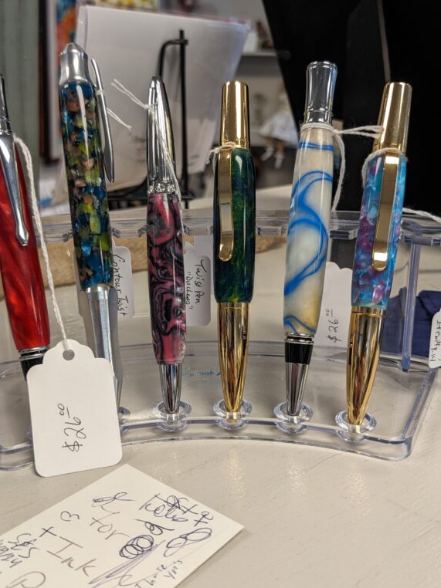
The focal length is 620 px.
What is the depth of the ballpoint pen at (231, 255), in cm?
22.7
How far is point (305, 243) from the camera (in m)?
0.22
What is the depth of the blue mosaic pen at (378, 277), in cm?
22.2
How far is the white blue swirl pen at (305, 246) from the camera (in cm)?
23.0
